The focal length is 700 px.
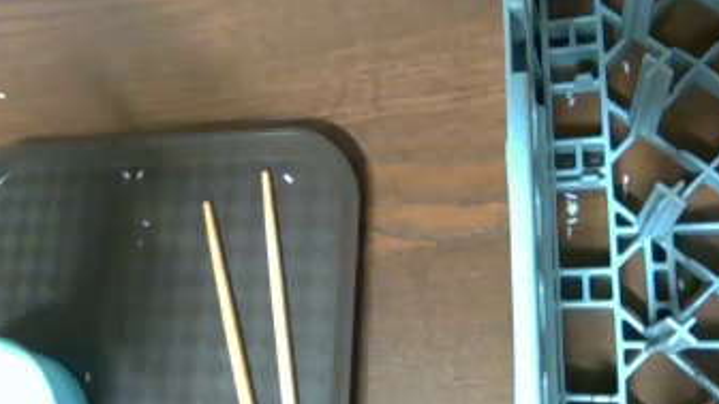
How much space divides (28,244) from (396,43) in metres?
0.280

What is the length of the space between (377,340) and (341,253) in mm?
53

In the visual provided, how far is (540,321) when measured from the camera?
0.269 m

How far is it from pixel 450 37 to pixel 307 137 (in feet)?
0.334

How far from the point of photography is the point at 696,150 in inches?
13.70

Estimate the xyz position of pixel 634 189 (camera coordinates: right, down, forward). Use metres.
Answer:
(0.137, -0.006, 0.354)

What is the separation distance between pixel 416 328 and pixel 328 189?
95mm

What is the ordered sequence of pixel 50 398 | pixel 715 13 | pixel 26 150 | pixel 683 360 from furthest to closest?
pixel 26 150 > pixel 50 398 > pixel 715 13 > pixel 683 360

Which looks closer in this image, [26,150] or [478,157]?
[478,157]

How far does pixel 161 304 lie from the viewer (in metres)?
0.421

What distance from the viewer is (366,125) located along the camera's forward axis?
0.414 metres

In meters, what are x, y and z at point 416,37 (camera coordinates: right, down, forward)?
(0.033, -0.097, 0.418)

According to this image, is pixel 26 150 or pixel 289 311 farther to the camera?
pixel 26 150

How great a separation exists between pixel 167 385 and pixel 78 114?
20.4 cm

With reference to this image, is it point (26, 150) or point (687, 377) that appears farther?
point (26, 150)

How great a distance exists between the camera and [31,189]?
0.473m

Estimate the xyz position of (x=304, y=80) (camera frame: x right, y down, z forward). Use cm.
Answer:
(-3.4, -7.5, 43.3)

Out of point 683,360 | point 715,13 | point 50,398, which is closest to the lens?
point 683,360

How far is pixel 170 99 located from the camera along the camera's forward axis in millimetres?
460

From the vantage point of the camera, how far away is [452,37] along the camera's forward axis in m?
0.411

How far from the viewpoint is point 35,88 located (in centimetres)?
49.7

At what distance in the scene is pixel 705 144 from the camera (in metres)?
0.348

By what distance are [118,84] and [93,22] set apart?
58 mm
